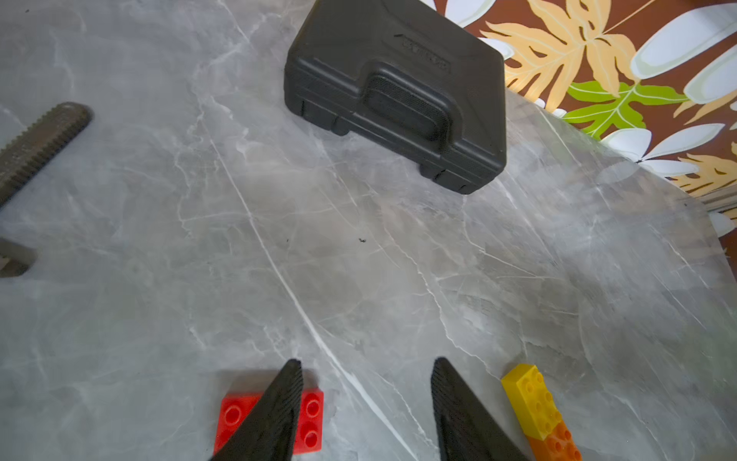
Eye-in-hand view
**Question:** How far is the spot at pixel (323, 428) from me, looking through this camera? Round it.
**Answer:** About 19 centimeters

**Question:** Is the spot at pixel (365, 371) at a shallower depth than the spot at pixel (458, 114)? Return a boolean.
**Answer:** True

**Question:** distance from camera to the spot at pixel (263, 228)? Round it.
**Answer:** About 22 centimeters

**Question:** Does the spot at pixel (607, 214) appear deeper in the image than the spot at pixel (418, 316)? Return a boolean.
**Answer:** True

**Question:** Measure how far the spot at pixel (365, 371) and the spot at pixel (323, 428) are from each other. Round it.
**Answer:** About 5 centimeters

